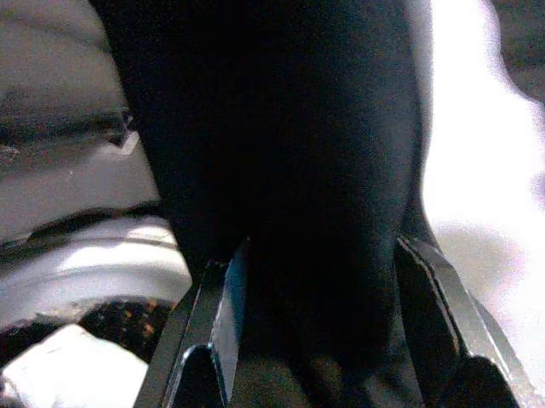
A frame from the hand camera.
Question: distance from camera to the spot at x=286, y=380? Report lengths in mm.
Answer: 109

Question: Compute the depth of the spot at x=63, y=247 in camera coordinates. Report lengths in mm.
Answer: 342

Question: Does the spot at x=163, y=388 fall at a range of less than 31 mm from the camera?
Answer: No

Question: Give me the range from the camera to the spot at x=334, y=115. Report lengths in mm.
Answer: 83

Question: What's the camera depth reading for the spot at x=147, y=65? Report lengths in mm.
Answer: 87

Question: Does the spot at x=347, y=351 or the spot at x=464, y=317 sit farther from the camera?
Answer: spot at x=347, y=351

